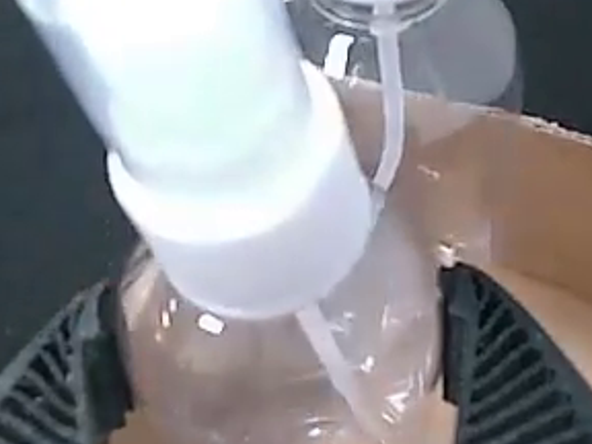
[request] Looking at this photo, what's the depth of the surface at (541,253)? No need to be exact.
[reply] Around 20 cm.
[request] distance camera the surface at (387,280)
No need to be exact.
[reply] Maybe 11 cm.
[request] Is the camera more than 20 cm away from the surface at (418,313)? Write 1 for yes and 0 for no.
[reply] 0
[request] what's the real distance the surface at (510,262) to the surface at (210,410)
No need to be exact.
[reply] Just about 11 cm.
